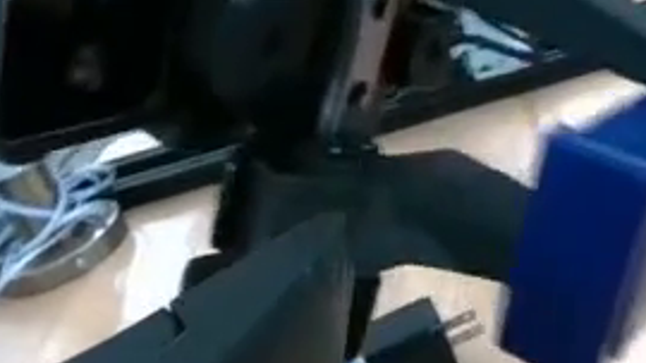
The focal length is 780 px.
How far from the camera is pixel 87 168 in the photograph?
26.38 inches

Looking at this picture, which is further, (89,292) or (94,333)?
(89,292)

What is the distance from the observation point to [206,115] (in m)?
0.17

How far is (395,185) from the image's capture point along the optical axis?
0.515 feet

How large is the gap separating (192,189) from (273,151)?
0.49m

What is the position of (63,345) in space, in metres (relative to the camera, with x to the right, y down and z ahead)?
(-0.154, 0.098, 0.517)

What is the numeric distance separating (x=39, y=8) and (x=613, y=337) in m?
0.10

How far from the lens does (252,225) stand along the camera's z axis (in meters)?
0.17

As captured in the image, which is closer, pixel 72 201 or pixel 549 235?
pixel 549 235

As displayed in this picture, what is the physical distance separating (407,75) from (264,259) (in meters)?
0.10

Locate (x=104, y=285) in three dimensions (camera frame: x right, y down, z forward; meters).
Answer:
(-0.143, 0.068, 0.565)

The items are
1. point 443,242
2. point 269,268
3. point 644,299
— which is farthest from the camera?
point 443,242

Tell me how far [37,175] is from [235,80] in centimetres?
48.1

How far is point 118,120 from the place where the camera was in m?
0.15

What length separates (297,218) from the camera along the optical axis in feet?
0.55

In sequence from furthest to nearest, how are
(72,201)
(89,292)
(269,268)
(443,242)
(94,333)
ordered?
1. (72,201)
2. (89,292)
3. (94,333)
4. (443,242)
5. (269,268)

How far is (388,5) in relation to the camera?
0.542ft

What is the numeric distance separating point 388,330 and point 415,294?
74 millimetres

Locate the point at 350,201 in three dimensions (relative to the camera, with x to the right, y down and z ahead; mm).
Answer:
(6, 4, 160)

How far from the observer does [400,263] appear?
0.16m

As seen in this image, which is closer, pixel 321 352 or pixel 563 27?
pixel 321 352

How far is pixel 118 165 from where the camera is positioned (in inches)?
27.20
